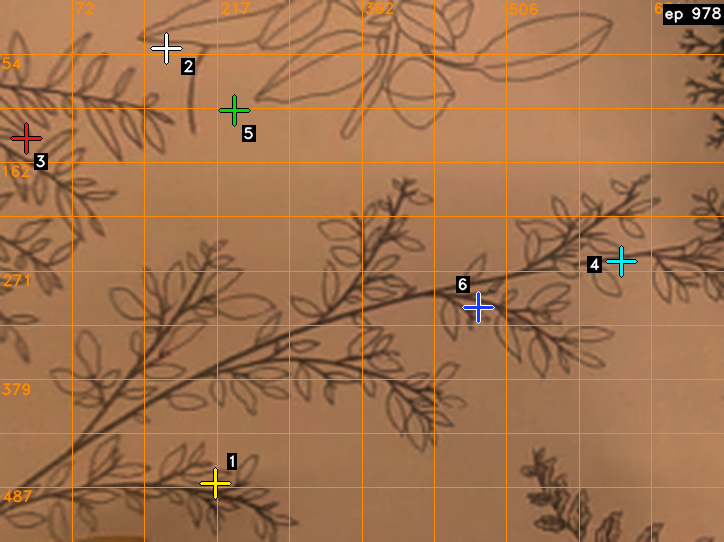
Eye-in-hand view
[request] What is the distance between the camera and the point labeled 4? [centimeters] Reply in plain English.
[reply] From where the picture was taken, the point labeled 4 is about 14 centimetres away.
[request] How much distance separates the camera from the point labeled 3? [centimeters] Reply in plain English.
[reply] The point labeled 3 appears at a camera distance of 14 centimetres.
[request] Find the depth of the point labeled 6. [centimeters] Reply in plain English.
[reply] Looking through the camera, the point labeled 6 is about 14 centimetres away.
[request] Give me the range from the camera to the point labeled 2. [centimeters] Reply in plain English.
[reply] Looking through the camera, the point labeled 2 is about 15 centimetres away.
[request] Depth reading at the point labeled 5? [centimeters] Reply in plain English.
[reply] The range from the camera to the point labeled 5 is 15 centimetres.
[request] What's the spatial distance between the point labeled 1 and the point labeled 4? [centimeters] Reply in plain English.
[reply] The direct distance between the point labeled 1 and the point labeled 4 works out to 6 centimetres.
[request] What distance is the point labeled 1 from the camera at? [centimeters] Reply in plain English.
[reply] From the viewpoint of this photo, the point labeled 1 is 14 centimetres away.
